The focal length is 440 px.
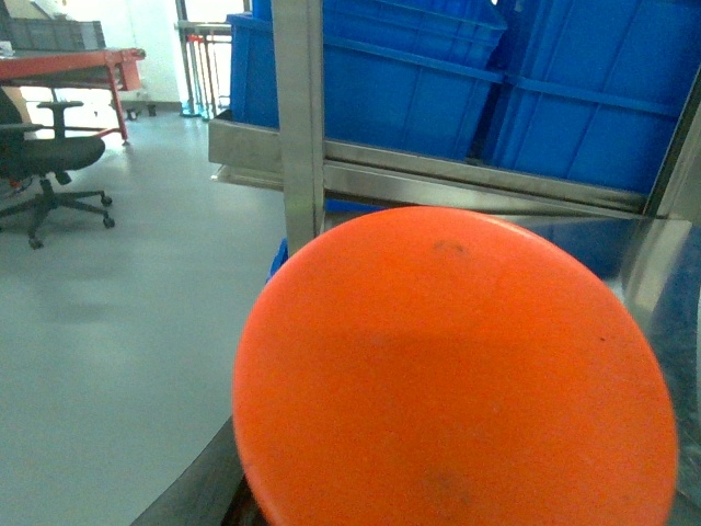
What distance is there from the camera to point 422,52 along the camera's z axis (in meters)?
0.748

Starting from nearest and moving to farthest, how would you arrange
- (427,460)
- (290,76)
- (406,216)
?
1. (427,460)
2. (406,216)
3. (290,76)

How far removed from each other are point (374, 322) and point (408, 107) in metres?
0.786

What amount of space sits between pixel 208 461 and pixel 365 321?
0.036 metres

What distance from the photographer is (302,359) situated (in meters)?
0.068

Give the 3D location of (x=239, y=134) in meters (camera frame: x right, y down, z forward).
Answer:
(-0.192, -0.227, 0.718)

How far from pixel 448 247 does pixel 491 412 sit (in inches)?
1.14

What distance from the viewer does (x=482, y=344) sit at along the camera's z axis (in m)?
0.069

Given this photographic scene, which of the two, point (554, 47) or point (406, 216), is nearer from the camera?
point (406, 216)

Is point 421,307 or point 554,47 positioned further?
point 554,47

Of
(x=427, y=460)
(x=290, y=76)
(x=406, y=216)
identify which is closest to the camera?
(x=427, y=460)

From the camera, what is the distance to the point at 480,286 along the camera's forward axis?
0.074 metres

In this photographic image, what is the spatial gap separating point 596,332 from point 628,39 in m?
0.813

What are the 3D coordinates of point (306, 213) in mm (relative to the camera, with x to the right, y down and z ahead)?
(-86, -101, 740)

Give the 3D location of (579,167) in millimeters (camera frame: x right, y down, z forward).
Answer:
(399, -191, 787)

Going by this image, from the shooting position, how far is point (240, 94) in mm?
761

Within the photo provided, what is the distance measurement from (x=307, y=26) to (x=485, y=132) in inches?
17.69

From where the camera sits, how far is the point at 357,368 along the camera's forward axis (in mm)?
67

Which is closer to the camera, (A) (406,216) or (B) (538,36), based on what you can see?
(A) (406,216)

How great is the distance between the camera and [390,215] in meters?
0.084

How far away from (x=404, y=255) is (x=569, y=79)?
0.785 m

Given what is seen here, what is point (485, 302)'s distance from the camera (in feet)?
0.238

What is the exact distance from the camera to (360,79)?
76.4 cm
